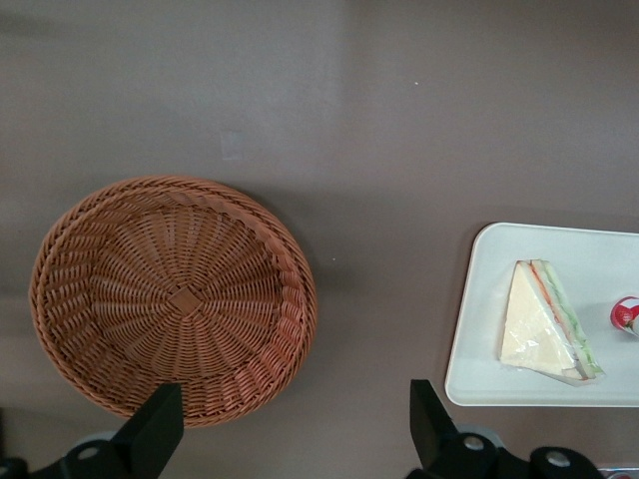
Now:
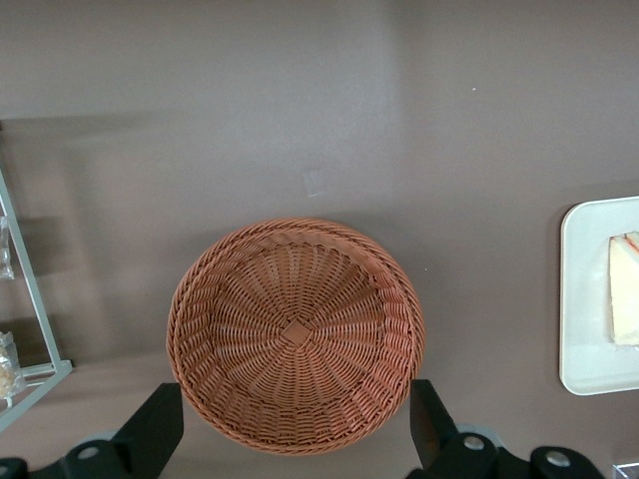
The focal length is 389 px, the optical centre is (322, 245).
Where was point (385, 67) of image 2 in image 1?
[329, 37]
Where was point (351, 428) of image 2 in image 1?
[226, 407]
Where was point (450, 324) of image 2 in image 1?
[349, 319]
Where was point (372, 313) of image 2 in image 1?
[270, 295]
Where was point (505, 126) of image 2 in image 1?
[440, 129]
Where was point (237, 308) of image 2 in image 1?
[123, 264]
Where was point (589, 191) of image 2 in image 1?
[507, 212]
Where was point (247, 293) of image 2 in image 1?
[136, 250]
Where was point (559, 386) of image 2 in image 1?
[443, 394]
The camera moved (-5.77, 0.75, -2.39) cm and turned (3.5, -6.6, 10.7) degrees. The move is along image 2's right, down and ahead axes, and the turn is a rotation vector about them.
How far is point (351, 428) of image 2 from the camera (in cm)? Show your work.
Same point in image 1: (226, 407)
Lens distortion: small
With the camera's turn undone = (226, 407) rotated by (-3.5, 6.6, -10.7) degrees = (304, 444)
Parallax in x = 304 − 351 = -47 px
Pixels from centre = 304 − 322 = -18 px
Depth = (focal length × move right − pixels from centre × move ahead) ÷ parallax = (389 × (-5.77) − (-18) × (-2.39)) ÷ (-47) = (-2244.53 − 43.02) ÷ (-47) = -2287.55 ÷ (-47) = 48.7 cm
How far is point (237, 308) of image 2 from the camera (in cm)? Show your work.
Same point in image 1: (123, 264)
Lens distortion: small
With the camera's turn undone = (123, 264) rotated by (-3.5, 6.6, -10.7) degrees = (184, 317)
Parallax in x = 184 − 237 = -53 px
Pixels from centre = 184 − 322 = -138 px
Depth = (focal length × move right − pixels from centre × move ahead) ÷ parallax = (389 × (-5.77) − (-138) × (-2.39)) ÷ (-53) = (-2244.53 − 329.82) ÷ (-53) = -2574.35 ÷ (-53) = 48.6 cm
